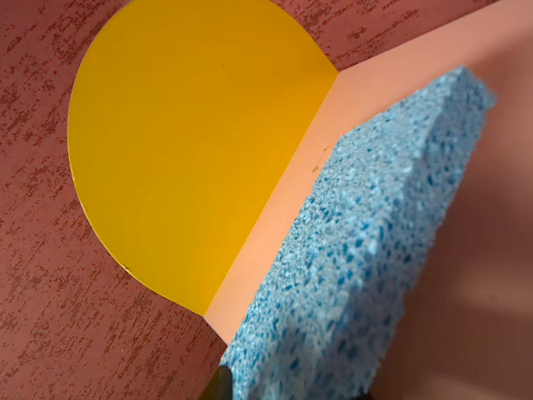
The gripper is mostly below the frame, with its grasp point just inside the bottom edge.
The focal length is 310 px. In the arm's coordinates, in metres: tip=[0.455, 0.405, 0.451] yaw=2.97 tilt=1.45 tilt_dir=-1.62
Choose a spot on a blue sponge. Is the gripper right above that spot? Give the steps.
Blue sponge: pixel (310, 343)
Spot straight below the gripper: (275, 382)
Offset right in the picture ≈ 0.020 m
Offset up in the picture ≈ 0.000 m
Picture right, in the arm's axes = (cos(yaw), sin(yaw)) = (cos(2.97), sin(2.97)) = (-0.985, 0.171)
Picture up, in the arm's axes = (-sin(yaw), cos(yaw)) = (-0.171, -0.985)
Move = offset right * picture right + offset up * picture up = 0.020 * (-0.985, 0.171) + 0.000 * (-0.171, -0.985) = (-0.020, 0.003) m
Goal = tip + move = (0.455, 0.405) + (-0.020, 0.003) = (0.435, 0.408) m
Distance to move = sqrt((-0.020)^2 + 0.003^2) = 0.02022 m
Lined up (within 0.02 m)? 0.02022 >= 0.02, so no
